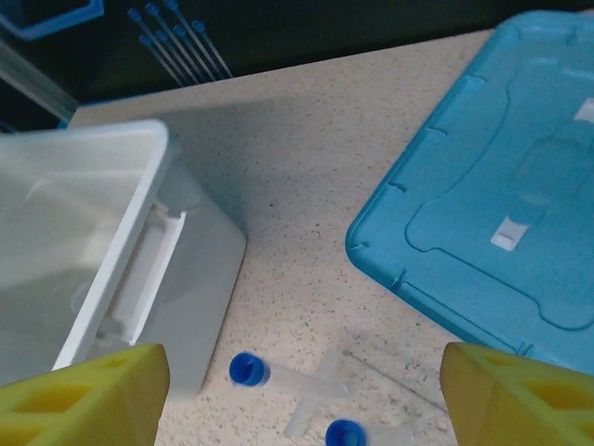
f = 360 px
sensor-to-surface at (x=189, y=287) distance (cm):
31.8
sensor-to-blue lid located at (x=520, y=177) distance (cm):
32.2
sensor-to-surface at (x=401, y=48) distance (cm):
45.4
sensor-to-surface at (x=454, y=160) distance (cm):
35.4
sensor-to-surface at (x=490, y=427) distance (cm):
7.1
